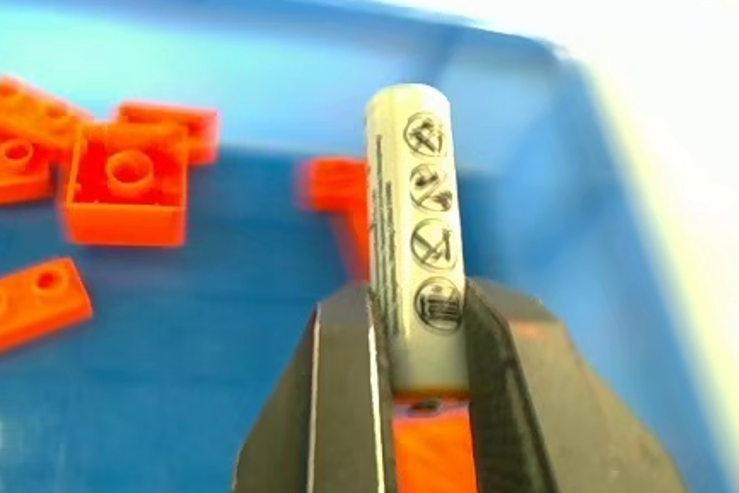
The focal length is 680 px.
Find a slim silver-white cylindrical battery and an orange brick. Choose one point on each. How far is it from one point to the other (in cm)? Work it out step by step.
Slim silver-white cylindrical battery: at (418, 277), depth ≈ 9.7 cm
Orange brick: at (2, 313), depth ≈ 16.9 cm
Offset across the image ≈ 9.5 cm
Depth offset = 16.9 - 9.7 = 7.2 cm
Distance = √(offset across the image² + depth offset²) = √(9.5² + 7.2²) = 11.9 cm
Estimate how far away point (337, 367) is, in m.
0.073
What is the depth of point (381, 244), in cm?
10.2
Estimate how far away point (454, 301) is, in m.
0.096
